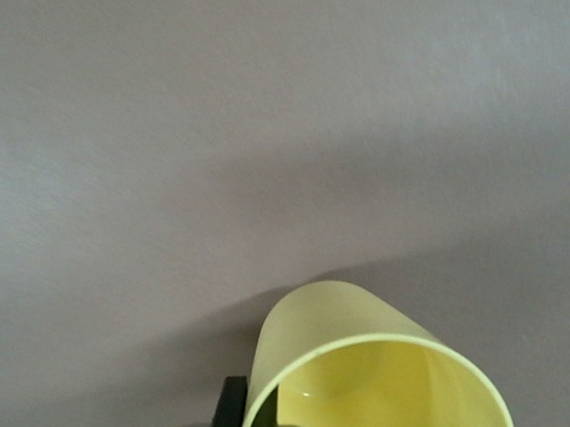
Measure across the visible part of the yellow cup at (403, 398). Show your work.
True size ≈ 6.8 cm
Opposite edges: (247, 403), (499, 395)
Apparent size = √((499 - 247)² + (403 - 395)²) = 252 px
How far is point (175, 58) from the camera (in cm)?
19.8
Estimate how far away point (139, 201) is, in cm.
20.3
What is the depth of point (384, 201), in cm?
21.4
